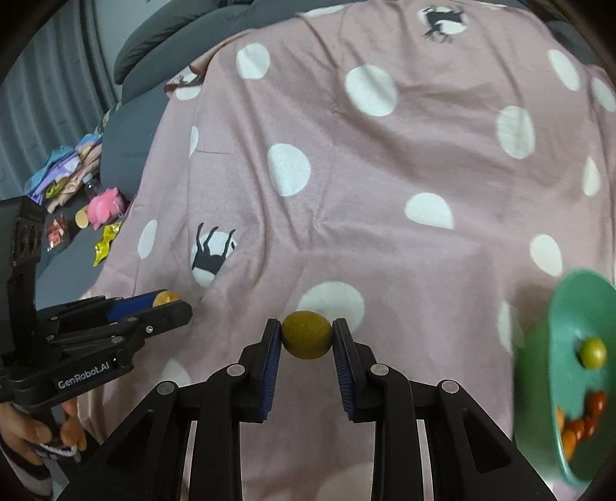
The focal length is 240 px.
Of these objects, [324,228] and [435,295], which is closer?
[435,295]

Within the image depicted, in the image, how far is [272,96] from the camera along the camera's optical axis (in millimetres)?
276

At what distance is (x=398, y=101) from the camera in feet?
0.732

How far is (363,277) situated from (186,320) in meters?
0.184

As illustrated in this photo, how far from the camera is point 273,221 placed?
0.298 metres

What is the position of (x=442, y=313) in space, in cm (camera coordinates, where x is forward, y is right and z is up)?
(19.8, 13.0, -4.7)

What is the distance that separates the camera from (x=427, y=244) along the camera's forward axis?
243mm

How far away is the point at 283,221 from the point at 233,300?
12.0 cm

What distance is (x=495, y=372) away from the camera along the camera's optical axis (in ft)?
0.416

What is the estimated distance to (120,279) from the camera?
321mm

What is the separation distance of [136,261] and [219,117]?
0.280 metres

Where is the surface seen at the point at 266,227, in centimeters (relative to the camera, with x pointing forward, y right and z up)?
(28.6, -4.9, 4.5)

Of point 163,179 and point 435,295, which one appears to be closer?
point 435,295

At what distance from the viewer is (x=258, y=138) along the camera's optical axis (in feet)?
0.949

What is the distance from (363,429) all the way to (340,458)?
0.030 m

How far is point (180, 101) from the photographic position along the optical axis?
0.342m

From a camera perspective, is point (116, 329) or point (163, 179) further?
point (163, 179)
